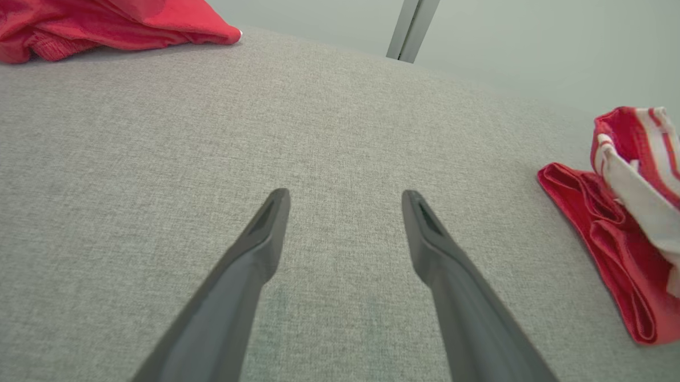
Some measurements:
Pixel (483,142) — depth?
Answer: Approximately 10.5 inches.
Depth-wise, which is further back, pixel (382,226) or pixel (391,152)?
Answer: Pixel (391,152).
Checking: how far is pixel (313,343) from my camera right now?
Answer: Approximately 5.3 inches.
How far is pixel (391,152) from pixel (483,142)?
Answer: Approximately 4.2 inches.
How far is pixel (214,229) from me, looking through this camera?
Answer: Approximately 6.0 inches.
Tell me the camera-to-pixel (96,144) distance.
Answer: Approximately 6.7 inches.
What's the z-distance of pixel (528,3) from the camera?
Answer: Approximately 23.8 inches.
